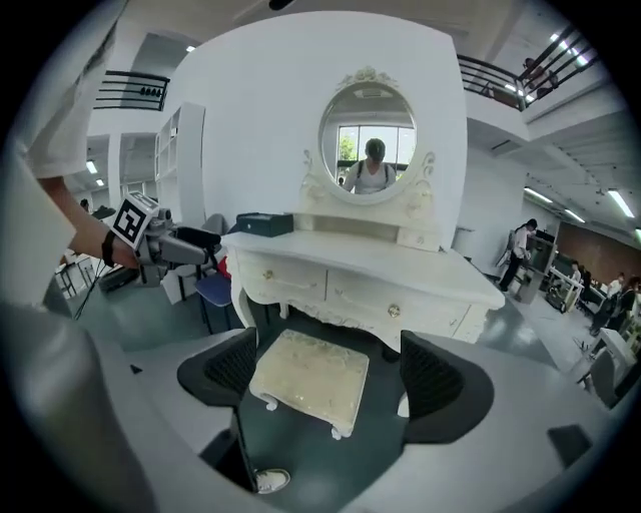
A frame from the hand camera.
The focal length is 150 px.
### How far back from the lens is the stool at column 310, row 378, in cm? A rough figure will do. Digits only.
41

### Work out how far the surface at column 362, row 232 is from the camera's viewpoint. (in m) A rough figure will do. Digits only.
0.70

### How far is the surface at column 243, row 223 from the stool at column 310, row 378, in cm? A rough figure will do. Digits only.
65

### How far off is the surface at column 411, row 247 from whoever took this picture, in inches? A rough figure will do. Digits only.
22

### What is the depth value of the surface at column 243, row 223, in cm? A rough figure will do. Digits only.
61

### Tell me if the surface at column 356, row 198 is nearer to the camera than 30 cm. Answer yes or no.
no

